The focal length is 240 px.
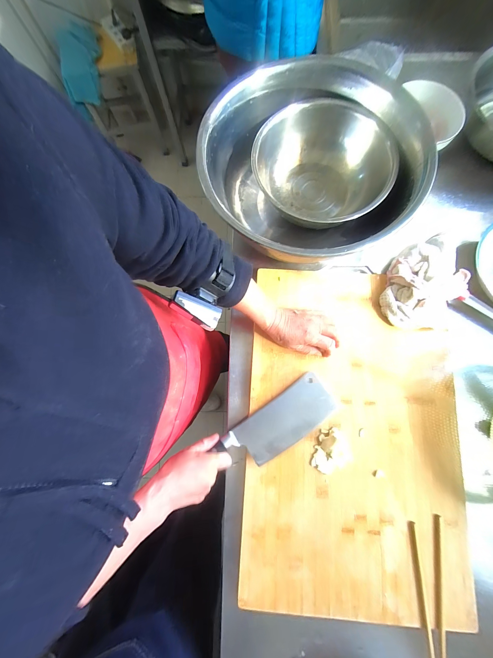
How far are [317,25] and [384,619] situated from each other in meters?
1.154

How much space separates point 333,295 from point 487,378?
0.330m

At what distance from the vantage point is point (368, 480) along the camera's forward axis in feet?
1.294

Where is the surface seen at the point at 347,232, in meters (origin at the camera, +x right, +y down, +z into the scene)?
(0.201, -0.192, 0.479)

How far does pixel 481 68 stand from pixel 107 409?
0.910 meters

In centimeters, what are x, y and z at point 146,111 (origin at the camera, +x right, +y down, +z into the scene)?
(-51.9, -112.1, 124.8)

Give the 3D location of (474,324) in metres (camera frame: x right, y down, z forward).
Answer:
(0.436, -0.008, 0.462)

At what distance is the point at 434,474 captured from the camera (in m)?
0.391

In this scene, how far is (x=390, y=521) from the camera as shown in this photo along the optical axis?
38.3 cm

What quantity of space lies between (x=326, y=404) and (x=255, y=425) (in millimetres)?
127

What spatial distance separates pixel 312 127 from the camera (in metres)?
0.496

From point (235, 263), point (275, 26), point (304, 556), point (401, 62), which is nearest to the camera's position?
point (235, 263)

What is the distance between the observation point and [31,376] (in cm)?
11.2

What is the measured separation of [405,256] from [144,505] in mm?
576

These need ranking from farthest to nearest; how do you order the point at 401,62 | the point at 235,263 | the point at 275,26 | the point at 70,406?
the point at 275,26, the point at 401,62, the point at 235,263, the point at 70,406

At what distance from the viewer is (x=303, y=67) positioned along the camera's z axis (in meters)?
0.439

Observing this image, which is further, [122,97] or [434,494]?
[122,97]

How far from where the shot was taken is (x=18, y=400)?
109 mm

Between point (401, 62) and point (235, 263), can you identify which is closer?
point (235, 263)

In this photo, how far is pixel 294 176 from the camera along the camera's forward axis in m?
0.537

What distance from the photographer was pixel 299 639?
14.64 inches

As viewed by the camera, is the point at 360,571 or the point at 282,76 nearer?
the point at 360,571

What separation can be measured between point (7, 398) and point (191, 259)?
0.220 m
